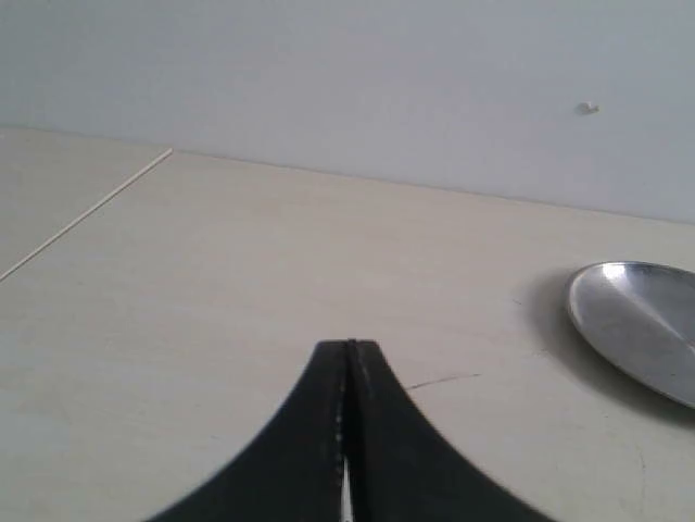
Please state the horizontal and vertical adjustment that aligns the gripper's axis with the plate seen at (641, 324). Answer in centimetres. 25 centimetres to the right / 16 centimetres down
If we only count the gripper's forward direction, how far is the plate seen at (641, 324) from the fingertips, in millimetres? ~310 millimetres
